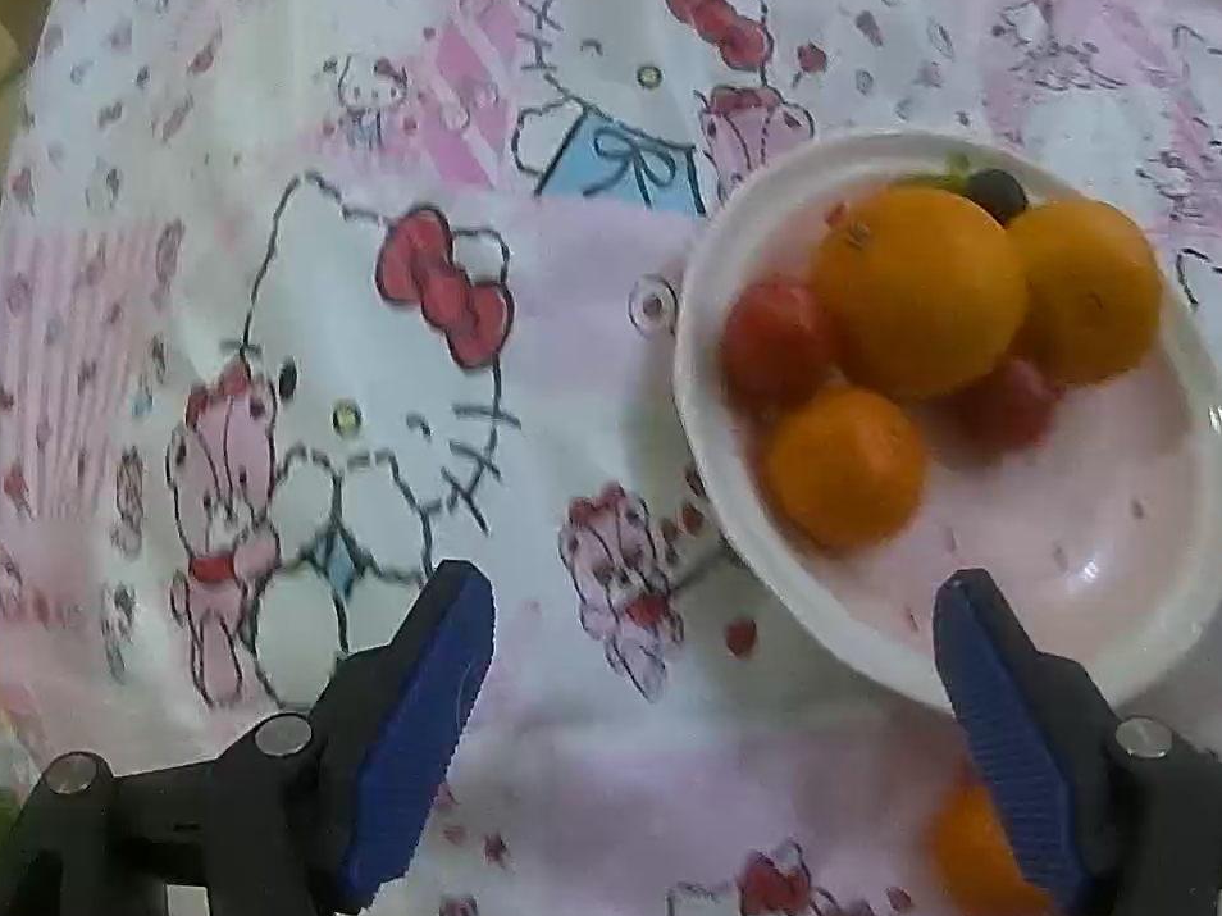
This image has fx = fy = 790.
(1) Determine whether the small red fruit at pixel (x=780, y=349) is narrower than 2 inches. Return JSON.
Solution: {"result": true}
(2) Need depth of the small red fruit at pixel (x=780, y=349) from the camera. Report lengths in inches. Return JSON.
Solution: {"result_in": 7.8}
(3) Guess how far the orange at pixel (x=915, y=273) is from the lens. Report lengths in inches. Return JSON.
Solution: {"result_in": 8.0}
